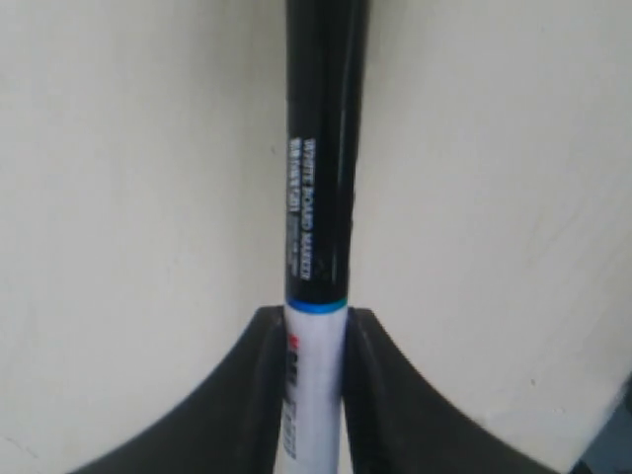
**Report the depth value at the spot at pixel (559, 415). Report lengths in mm. Tell me briefly.**
Close to 229 mm.

**What is the Euclidean distance between the spot at pixel (559, 415) and the spot at pixel (433, 313)? Report lengths in mm. Tell me briefly.**
Just about 96 mm.

**closest to cam between the spot at pixel (351, 375) and the spot at pixel (445, 64)? Tell me briefly.**
It looks like the spot at pixel (351, 375) is nearer.

